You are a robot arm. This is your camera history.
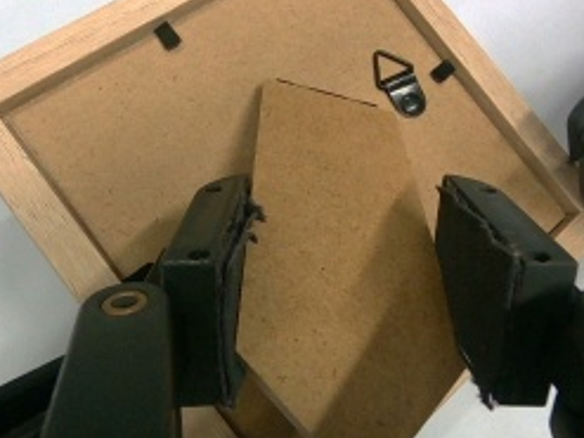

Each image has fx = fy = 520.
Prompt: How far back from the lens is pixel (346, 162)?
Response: Pixel (346, 162) appears at a camera distance of 10.4 centimetres.

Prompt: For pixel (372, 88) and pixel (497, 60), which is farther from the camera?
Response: Of pixel (372, 88) and pixel (497, 60), the one farther from the camera is pixel (497, 60).

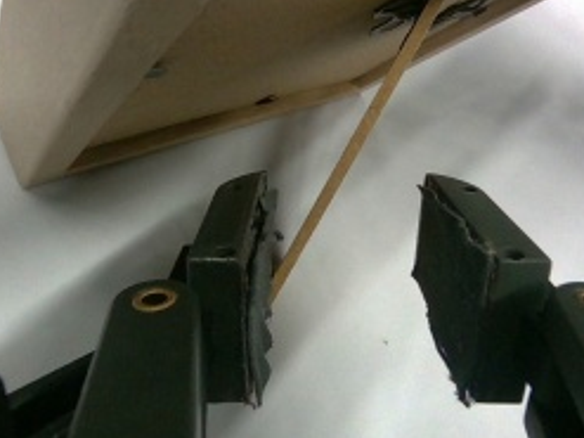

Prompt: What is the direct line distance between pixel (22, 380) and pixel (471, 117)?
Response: A string stretched from pixel (22, 380) to pixel (471, 117) would measure 18.4 centimetres.

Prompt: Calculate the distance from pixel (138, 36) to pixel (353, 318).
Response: Pixel (138, 36) and pixel (353, 318) sit about 10.2 centimetres from each other.

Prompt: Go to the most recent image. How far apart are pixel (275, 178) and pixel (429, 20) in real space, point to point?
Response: The distance from pixel (275, 178) to pixel (429, 20) is 7.8 centimetres.

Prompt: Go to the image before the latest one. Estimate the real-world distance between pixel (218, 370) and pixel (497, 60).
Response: Measured point to point, pixel (218, 370) and pixel (497, 60) are 16.2 centimetres apart.

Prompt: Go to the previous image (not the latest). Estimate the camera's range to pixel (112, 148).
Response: The distance between the camera and pixel (112, 148) comes out to 10.6 centimetres.

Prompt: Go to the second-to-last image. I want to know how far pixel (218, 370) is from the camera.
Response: Pixel (218, 370) sits 7.2 centimetres from the camera.

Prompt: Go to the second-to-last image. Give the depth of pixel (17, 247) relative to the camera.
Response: Pixel (17, 247) appears at a camera distance of 14.6 centimetres.

